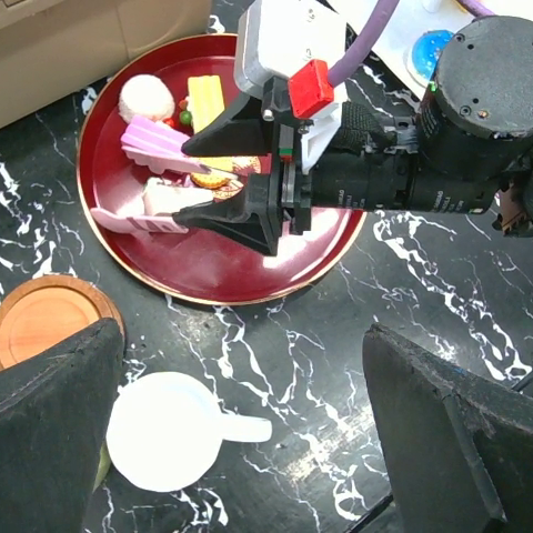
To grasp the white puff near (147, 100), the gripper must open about 5 cm.
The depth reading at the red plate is 48 cm.
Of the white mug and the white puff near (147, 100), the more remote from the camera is the white puff.
